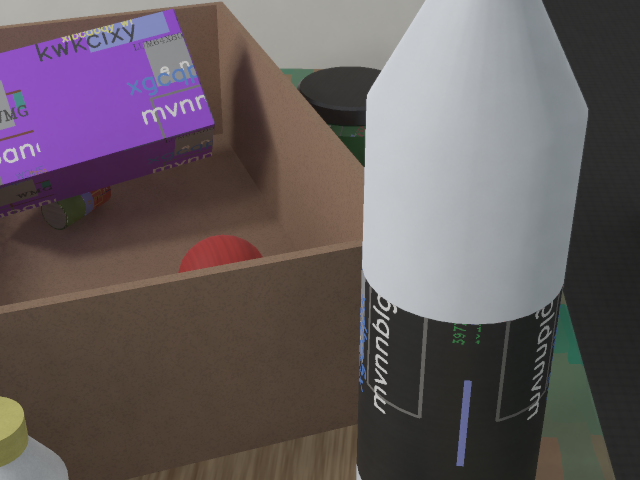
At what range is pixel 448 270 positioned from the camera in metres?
0.414

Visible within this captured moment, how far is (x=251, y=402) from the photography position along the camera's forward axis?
1.872ft

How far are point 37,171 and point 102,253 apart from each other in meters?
0.081

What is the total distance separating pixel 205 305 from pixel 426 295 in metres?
0.145

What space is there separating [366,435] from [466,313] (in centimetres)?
9.9

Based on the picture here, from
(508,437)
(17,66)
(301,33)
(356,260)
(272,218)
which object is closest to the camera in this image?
(508,437)

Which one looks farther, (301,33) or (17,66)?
(301,33)

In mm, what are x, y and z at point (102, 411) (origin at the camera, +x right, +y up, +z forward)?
(-111, -88, 539)

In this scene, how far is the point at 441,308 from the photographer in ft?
1.391

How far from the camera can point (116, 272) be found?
0.737 meters

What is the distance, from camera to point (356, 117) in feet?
2.398

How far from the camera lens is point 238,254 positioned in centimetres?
64.7

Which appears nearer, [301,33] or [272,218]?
[272,218]

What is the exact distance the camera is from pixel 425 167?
0.396m

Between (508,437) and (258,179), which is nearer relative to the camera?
(508,437)

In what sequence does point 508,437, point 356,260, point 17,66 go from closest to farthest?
point 508,437 → point 356,260 → point 17,66

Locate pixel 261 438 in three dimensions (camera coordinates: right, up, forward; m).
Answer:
(-0.032, -0.110, 0.586)

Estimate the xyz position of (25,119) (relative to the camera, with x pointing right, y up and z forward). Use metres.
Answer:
(-0.201, 0.082, 0.720)

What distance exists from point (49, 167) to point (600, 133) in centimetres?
237.0

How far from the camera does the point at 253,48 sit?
783mm

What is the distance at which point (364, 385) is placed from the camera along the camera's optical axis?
0.481m

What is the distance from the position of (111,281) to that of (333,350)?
218 mm

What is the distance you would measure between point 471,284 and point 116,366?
0.203 m
